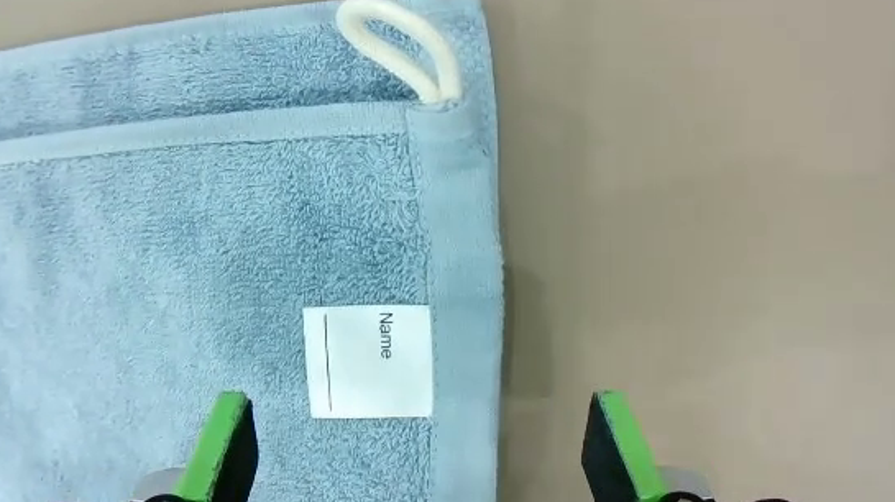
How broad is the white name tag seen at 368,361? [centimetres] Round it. 4cm
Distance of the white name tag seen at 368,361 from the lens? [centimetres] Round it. 16cm
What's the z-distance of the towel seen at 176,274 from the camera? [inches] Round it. 7in
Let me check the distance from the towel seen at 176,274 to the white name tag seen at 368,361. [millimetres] 62mm
